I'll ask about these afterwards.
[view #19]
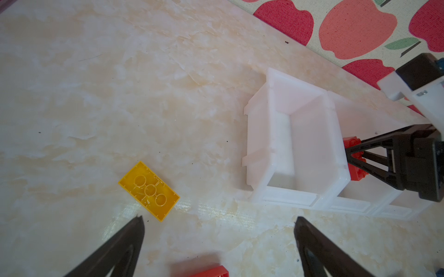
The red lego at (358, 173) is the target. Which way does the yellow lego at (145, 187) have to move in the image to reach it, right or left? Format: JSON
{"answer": "right"}
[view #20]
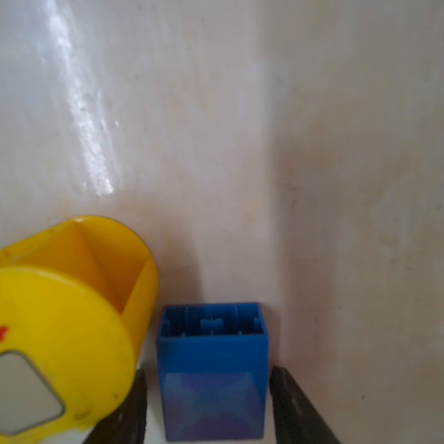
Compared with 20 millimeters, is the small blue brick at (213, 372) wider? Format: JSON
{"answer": true}
